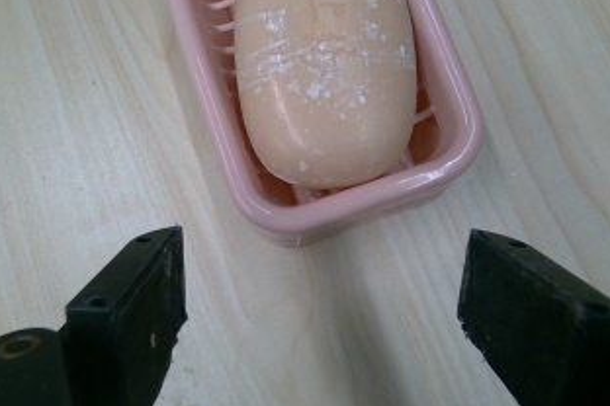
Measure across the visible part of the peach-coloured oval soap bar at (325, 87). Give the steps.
Actual span: about 5.3 cm
Edges: (239, 87), (415, 87)
Span in the image = 415 - 239 = 176 px
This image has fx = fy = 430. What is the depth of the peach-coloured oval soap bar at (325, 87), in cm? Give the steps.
Distance from the camera = focal length * actual span / span in the image = 430 * 5.3 / 176 = 12.9 cm
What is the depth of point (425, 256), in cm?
16.0
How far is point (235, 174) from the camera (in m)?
0.134
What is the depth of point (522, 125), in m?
0.163
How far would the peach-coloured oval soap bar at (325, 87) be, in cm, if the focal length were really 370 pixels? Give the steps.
Distance from the camera = focal length * actual span / span in the image = 370 * 5.3 / 176 = 11.1 cm
